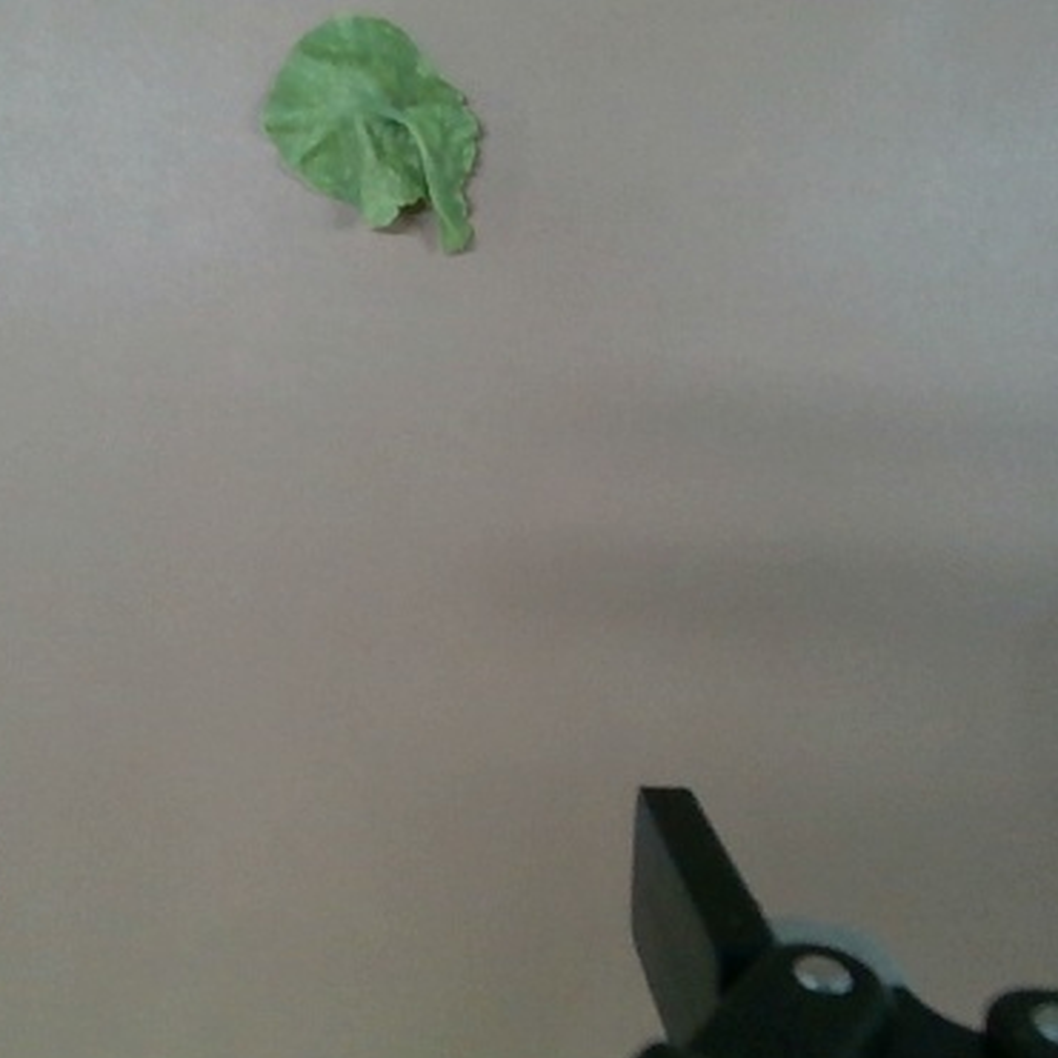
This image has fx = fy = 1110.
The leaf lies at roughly 57.6 centimetres from the camera.
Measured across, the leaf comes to 11.4 centimetres.
